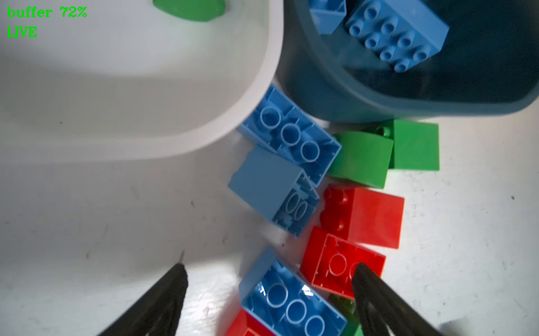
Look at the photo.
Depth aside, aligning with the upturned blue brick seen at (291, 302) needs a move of 15 mm right and 34 mm down.
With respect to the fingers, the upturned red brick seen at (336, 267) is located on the right.
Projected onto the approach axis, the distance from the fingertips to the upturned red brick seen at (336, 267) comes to 20 mm.
